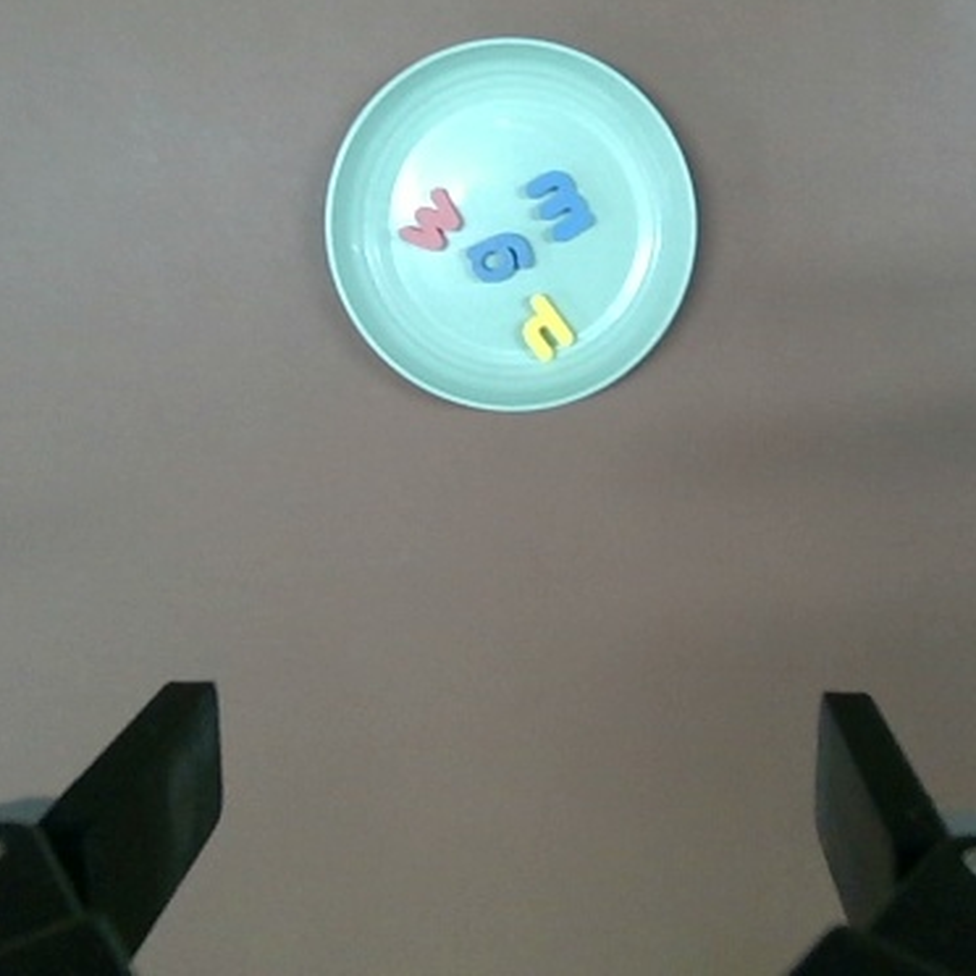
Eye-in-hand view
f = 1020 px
Operator: How far ahead of your fingertips is the blue plate seen at 510,195, counting only the way the gripper faces? In millimeters, please. A rough figure will do. Digits only.
Robot: 414
Operator: lateral delta fingertips to the blue plate seen at 510,195
In millimeters, please. A rough figure will do.
Robot: 32 to the left
Operator: Say whether I should move up or down, in my camera's view, to point at the blue plate seen at 510,195.
Robot: up
